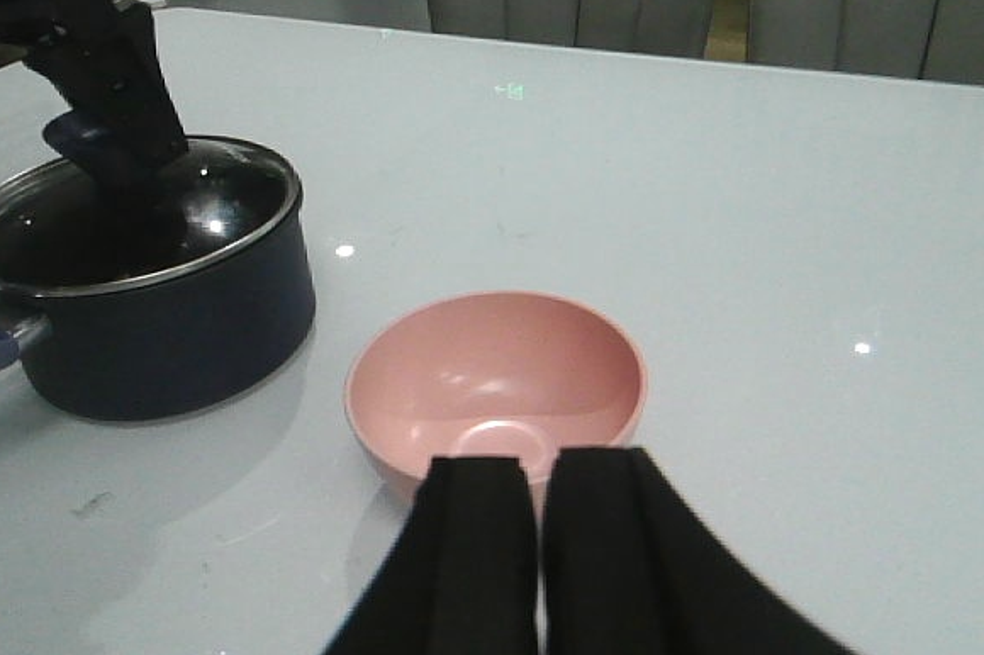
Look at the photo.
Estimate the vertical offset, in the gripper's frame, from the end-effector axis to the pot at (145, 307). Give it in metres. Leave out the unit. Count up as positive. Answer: -0.078
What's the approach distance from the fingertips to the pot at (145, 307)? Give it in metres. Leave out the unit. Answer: 0.266
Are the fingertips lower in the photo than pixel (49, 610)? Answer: no
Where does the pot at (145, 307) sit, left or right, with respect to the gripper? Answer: left
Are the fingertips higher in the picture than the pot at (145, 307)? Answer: no
